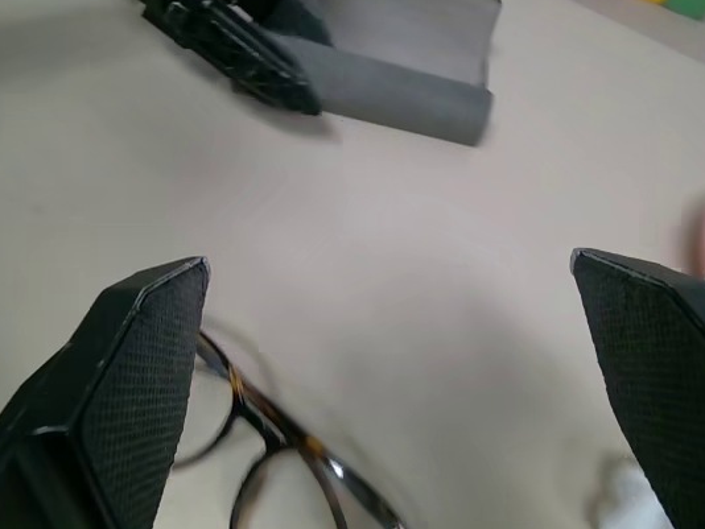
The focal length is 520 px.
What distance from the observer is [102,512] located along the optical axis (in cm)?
6.2

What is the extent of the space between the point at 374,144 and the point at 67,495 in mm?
259

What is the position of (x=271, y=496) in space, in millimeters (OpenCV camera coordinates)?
(-27, 76, 171)

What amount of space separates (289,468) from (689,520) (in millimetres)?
129

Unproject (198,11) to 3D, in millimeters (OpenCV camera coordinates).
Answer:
(-79, -130, 258)

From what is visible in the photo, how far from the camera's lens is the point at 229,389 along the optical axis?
19.0 centimetres

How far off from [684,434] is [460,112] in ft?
0.82

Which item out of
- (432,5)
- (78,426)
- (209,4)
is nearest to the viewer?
(78,426)

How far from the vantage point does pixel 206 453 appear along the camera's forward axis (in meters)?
0.18

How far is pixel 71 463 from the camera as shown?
57mm

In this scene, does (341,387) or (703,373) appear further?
(341,387)

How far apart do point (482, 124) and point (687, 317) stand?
0.803 feet

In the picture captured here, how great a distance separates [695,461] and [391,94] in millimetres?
258

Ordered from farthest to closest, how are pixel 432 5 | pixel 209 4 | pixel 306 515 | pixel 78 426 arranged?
pixel 432 5 > pixel 209 4 > pixel 306 515 > pixel 78 426

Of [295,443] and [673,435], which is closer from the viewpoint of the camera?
[673,435]

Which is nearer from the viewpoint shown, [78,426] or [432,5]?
[78,426]

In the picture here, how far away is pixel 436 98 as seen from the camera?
295mm

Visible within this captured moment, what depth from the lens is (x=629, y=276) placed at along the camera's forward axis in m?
0.09

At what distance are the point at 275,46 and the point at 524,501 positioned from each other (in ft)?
0.78

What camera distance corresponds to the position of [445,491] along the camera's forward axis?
0.588ft

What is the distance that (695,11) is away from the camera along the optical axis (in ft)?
1.61

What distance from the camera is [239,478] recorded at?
0.568 ft

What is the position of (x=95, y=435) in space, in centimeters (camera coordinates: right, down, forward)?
(-3.0, 2.0, 6.0)
